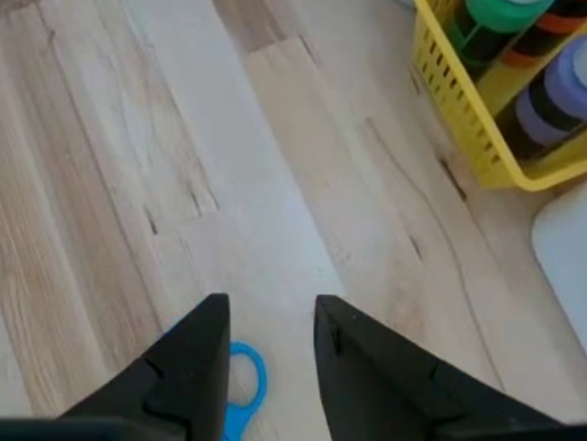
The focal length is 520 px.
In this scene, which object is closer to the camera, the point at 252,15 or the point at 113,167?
the point at 113,167

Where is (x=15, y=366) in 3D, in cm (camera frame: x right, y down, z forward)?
(-14.7, 7.8, 25.4)

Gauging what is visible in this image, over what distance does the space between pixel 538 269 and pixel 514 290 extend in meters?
0.02

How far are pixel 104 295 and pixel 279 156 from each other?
122mm

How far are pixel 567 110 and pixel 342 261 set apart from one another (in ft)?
0.40

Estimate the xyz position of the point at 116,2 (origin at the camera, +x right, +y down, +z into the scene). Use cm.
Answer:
(-10.7, -13.2, 30.1)

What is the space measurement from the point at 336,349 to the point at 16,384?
23.2 centimetres

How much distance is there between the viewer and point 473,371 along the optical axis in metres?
0.28

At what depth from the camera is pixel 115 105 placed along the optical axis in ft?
0.94

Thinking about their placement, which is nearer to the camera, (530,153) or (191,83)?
(530,153)

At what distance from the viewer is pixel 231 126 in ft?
0.96

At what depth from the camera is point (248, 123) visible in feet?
0.96

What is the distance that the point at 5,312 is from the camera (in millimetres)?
259

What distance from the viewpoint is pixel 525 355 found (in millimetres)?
279

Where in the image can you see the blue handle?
(241, 376)

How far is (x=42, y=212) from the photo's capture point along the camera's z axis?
0.891 feet

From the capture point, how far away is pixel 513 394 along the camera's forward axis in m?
0.28

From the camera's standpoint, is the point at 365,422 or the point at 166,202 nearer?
the point at 365,422
